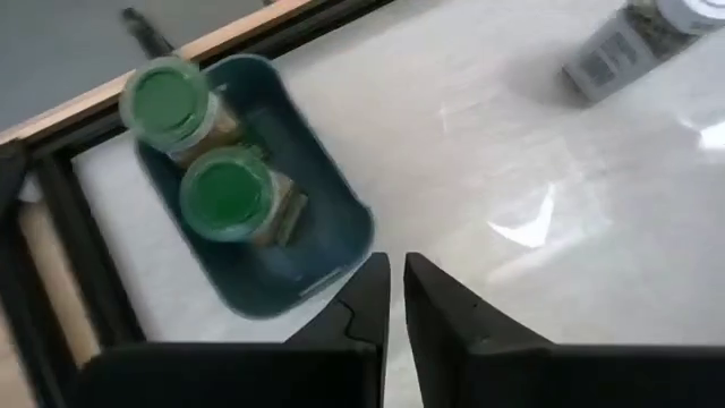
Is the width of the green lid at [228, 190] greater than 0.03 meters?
Yes
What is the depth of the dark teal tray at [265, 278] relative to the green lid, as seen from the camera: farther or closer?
Farther
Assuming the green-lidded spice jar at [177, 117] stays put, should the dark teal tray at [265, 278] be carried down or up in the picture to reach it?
Up
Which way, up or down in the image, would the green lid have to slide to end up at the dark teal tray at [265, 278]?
Down
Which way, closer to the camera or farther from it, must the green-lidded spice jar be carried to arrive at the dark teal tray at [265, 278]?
Farther
